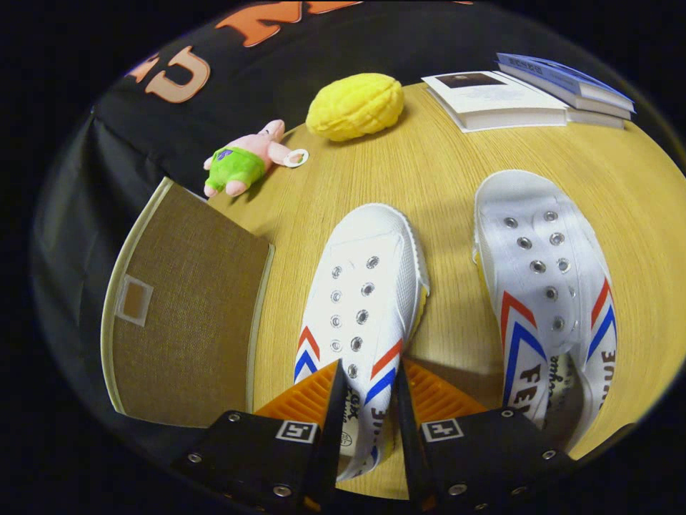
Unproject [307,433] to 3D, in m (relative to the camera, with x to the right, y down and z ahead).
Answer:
(-0.015, 0.068, 0.058)

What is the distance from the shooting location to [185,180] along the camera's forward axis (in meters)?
0.915

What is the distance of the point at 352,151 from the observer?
318mm

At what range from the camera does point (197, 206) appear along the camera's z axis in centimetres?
20.4

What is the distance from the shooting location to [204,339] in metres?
0.188

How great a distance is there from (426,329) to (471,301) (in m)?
0.040

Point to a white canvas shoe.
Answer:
[364, 293]

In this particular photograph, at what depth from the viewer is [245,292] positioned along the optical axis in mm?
252

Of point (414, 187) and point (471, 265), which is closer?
point (471, 265)

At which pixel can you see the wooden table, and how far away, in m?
[451,172], 0.210 m

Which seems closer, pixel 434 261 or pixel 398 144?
pixel 434 261

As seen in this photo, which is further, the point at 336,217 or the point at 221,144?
the point at 221,144

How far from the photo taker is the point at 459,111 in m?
0.198

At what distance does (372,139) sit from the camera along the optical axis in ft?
1.008

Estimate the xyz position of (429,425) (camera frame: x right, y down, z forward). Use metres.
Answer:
(0.028, 0.067, 0.057)

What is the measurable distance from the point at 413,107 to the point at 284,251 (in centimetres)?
33.6

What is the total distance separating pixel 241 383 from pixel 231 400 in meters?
0.028

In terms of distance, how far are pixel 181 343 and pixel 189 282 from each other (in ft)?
0.219

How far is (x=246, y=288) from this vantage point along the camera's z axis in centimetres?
25.4

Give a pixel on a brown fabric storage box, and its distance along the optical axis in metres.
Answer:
(186, 322), 0.175 metres
